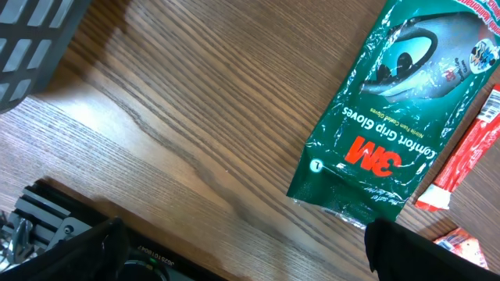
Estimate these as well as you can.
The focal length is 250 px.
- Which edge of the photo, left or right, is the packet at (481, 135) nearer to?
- Right
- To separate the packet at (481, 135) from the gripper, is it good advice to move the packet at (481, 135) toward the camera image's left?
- No
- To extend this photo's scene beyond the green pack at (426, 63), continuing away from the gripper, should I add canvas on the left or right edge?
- Right
